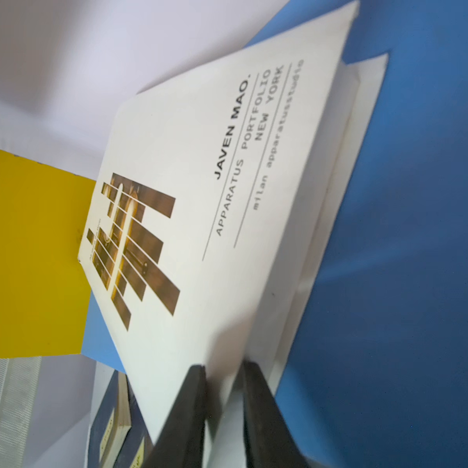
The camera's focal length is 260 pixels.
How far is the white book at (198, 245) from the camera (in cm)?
10.9
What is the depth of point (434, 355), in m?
0.070
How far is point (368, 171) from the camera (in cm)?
9.1
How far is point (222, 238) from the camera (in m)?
0.103
